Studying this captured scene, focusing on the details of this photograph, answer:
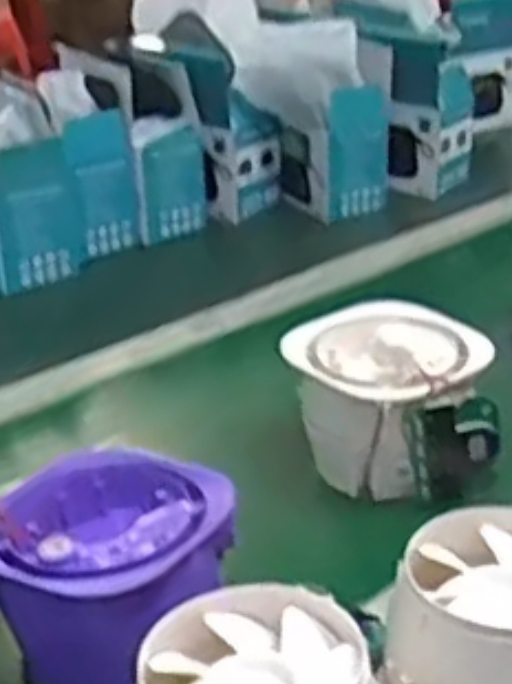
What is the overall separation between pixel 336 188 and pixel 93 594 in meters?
0.797

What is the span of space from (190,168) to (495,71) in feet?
1.960

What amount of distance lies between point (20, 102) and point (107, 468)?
0.562 metres

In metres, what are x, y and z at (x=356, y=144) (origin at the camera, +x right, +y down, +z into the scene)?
(0.114, -0.222, 1.407)

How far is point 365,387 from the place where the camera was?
2.850 ft

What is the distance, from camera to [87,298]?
1314 millimetres

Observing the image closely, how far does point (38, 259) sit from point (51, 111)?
5.79 inches

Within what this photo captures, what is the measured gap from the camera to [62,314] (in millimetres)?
1302

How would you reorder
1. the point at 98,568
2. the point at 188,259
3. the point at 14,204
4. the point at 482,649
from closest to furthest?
the point at 482,649
the point at 98,568
the point at 14,204
the point at 188,259

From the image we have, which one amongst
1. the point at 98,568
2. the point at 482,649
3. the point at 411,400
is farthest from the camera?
the point at 411,400

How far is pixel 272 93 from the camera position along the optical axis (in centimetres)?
135.1

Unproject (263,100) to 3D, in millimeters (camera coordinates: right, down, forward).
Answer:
(10, -260, 1361)

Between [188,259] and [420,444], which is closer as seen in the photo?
[420,444]

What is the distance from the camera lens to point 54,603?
0.705 m

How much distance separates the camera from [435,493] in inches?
34.68

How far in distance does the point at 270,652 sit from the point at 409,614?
7.6 centimetres

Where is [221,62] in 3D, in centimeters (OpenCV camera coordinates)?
(-3.5, -29.9, 136.1)

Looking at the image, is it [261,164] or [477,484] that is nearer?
[477,484]

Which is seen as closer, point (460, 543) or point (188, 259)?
point (460, 543)

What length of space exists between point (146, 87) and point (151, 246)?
16.6 cm

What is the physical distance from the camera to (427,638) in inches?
24.93

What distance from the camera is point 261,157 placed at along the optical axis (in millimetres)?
1412

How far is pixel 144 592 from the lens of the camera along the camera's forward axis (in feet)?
2.304
